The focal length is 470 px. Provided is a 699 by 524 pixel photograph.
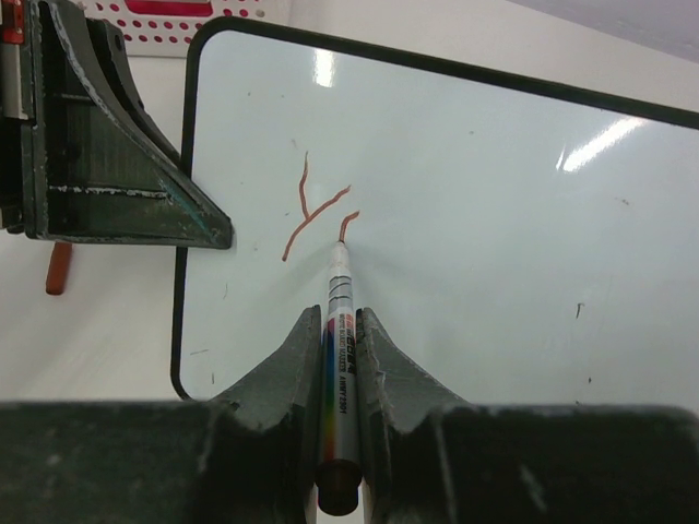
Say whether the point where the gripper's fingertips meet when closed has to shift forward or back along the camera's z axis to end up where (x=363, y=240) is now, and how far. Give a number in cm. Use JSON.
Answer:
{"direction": "forward", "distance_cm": 8.3}

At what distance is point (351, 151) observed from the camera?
215mm

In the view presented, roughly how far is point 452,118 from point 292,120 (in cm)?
7.1

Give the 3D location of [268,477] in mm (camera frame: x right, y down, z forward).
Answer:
(-9, 24, 53)

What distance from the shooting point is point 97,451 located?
32 millimetres

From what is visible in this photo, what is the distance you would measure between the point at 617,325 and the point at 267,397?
20.8 cm

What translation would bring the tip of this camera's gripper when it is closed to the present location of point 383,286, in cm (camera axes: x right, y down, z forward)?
(2.1, -0.5, 9.2)

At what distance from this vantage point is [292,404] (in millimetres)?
74

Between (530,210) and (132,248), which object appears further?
(132,248)

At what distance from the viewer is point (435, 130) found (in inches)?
8.11

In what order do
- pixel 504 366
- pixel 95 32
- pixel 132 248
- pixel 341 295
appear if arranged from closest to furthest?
pixel 341 295
pixel 95 32
pixel 504 366
pixel 132 248

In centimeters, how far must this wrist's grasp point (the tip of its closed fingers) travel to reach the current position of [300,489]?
8.1

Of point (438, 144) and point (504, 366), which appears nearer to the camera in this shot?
point (438, 144)

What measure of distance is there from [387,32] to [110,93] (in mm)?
371

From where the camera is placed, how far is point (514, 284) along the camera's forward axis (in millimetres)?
231

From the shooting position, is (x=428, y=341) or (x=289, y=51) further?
(x=428, y=341)

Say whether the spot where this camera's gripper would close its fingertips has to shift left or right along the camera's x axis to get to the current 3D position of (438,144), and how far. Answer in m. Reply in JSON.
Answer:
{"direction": "right", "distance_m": 0.042}

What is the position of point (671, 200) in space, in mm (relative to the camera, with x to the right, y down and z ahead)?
(138, -27, 202)

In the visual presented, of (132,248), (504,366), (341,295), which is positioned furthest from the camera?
(132,248)

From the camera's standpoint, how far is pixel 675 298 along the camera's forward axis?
0.715 feet

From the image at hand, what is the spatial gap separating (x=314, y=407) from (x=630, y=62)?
21.40 inches

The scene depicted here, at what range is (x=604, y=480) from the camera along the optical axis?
0.102 ft

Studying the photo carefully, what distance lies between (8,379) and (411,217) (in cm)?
28.5

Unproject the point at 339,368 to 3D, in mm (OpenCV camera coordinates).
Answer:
(-3, 26, 115)

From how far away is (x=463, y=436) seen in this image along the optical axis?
0.034 meters

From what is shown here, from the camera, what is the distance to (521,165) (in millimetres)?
207

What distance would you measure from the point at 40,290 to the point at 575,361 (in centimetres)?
35.5
